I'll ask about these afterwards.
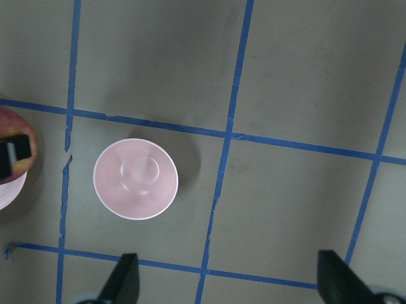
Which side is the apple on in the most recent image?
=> Left
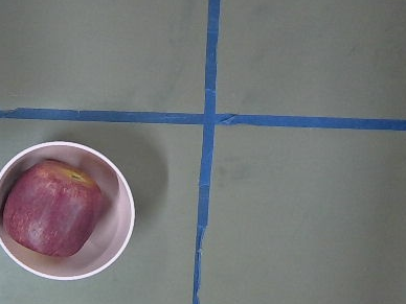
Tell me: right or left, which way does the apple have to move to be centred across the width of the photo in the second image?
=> Right
